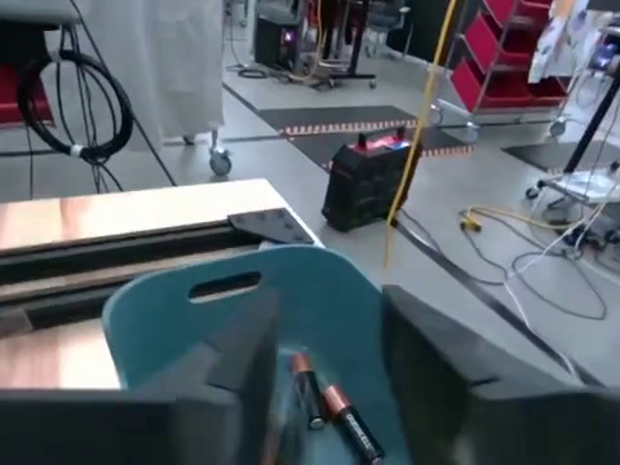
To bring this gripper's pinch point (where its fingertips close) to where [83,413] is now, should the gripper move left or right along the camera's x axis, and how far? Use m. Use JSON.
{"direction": "left", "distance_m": 0.022}

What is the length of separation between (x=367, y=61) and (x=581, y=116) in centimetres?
216.9

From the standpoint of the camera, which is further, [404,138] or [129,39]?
[404,138]

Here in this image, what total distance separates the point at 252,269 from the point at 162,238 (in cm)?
12.7

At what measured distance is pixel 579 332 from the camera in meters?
1.702

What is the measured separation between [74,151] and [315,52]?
138.14 inches

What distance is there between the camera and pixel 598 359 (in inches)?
62.66

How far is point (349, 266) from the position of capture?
0.253 metres

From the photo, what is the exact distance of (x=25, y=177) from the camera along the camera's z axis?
1.905 m

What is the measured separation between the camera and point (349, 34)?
13.935ft

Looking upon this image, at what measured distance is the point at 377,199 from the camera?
2.034 m

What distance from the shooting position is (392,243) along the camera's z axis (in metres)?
2.043

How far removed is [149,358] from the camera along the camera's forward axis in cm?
22.7

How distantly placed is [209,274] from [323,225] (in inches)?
71.67

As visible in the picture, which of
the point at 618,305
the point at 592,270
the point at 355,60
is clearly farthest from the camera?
the point at 355,60

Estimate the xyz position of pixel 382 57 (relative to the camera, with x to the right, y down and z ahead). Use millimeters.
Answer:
(814, -1975, 4776)

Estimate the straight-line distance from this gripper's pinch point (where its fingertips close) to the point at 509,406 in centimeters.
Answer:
5.9

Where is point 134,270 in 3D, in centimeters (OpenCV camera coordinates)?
(-13.4, 2.9, 31.2)

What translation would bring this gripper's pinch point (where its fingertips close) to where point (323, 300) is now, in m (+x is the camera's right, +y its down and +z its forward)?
(0.005, 0.024, 0.159)

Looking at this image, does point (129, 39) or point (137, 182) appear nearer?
point (129, 39)

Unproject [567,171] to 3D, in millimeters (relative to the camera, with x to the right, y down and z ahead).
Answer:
(1635, -391, 2755)

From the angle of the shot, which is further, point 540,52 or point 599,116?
point 540,52

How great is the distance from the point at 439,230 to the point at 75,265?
6.837 feet

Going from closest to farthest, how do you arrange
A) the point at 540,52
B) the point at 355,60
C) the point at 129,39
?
the point at 129,39 → the point at 540,52 → the point at 355,60

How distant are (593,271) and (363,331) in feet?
7.525

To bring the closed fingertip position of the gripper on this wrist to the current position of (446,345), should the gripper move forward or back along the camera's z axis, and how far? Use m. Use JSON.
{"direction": "back", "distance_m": 0.036}

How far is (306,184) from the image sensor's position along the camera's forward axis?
2.385 m
